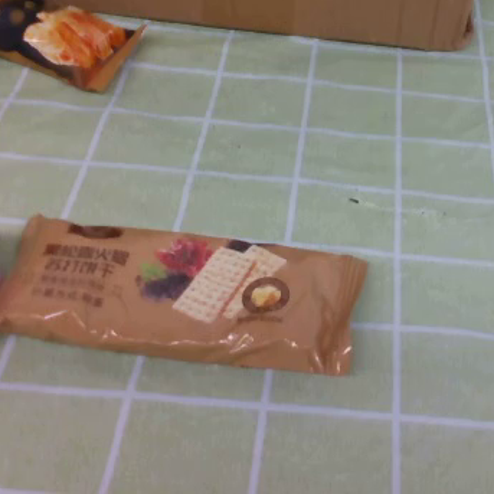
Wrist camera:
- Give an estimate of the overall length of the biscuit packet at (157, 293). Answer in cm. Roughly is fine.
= 13
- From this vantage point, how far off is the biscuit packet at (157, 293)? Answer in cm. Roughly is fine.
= 33
